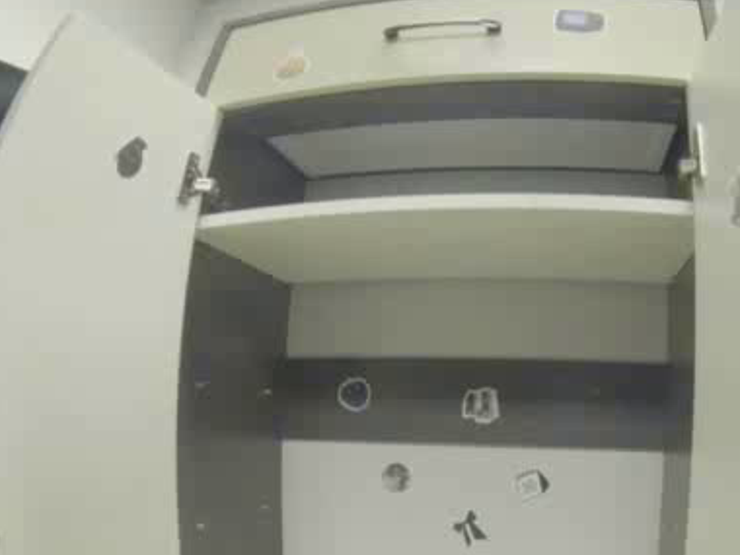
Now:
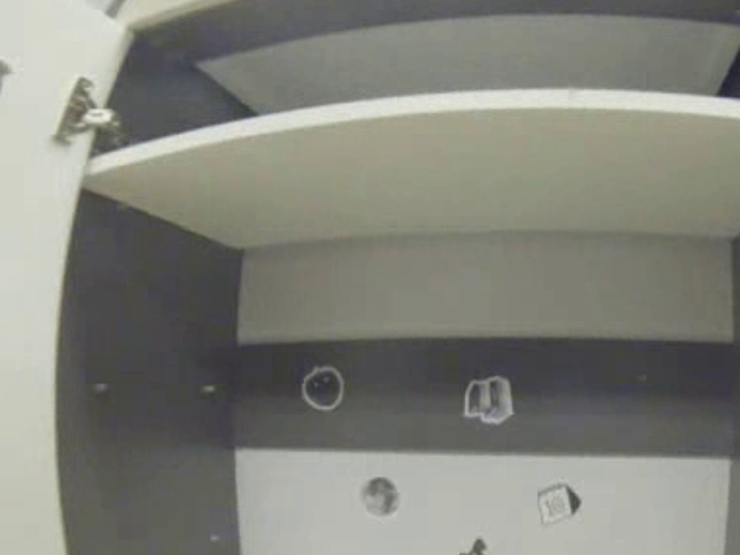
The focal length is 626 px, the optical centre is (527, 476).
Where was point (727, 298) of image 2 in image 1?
[662, 330]
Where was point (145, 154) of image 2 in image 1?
[241, 219]
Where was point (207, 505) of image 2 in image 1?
[261, 480]
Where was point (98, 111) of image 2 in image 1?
[203, 180]
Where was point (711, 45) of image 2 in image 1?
[650, 137]
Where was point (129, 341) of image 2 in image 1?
[217, 354]
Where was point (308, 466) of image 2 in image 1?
[341, 452]
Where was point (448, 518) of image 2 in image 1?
[448, 495]
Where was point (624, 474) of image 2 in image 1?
[582, 463]
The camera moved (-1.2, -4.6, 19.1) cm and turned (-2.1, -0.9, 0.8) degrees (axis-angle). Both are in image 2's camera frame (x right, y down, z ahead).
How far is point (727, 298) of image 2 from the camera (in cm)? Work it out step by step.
Same point in image 1: (662, 330)
Lens distortion: too large to triangulate
Estimated depth ≈ 53.4 cm
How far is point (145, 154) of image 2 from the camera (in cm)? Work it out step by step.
Same point in image 1: (241, 219)
Lens distortion: too large to triangulate
Estimated depth ≈ 30.3 cm
